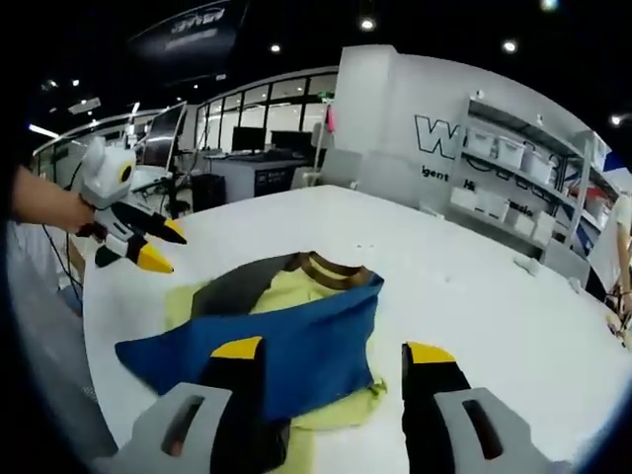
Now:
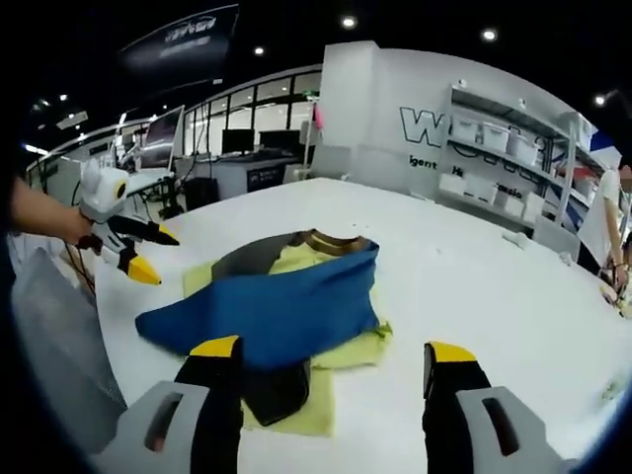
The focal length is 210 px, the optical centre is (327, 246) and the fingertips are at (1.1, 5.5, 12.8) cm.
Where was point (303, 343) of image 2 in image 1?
[286, 399]
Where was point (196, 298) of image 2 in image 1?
[172, 336]
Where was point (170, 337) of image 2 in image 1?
[149, 370]
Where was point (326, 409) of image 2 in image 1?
[305, 469]
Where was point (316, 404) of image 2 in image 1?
[294, 465]
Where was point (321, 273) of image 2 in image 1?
[316, 311]
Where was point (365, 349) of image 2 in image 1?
[354, 409]
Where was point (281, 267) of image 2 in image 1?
[270, 297]
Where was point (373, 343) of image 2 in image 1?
[364, 403]
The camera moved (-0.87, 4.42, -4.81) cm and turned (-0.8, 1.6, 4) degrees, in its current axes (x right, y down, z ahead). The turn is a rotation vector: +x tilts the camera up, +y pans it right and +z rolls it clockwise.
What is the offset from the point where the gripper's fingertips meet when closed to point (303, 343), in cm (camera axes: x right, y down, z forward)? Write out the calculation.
Match in image 1: (286, 399)
Lens distortion: too large to triangulate
Depth ≈ 20.2 cm
Right of the camera ≈ -2.5 cm
Down from the camera ≈ 10.1 cm
From the fingertips = (right, down, depth) - fingertips = (-2.5, 10.1, 20.2) - (1.1, 5.5, 12.8) = (-3.6, 4.6, 7.4) cm
If I closed now, would that point be between the fingertips? no
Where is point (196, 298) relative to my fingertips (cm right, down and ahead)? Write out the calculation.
Match in image 1: (172, 336)
Lens distortion: too large to triangulate
Depth ≈ 20.2 cm
Right of the camera ≈ -15.2 cm
Down from the camera ≈ 6.0 cm
From the fingertips = (right, down, depth) - fingertips = (-15.2, 6.0, 20.2) - (1.1, 5.5, 12.8) = (-16.3, 0.5, 7.4) cm
If I closed now, would that point be between the fingertips? no
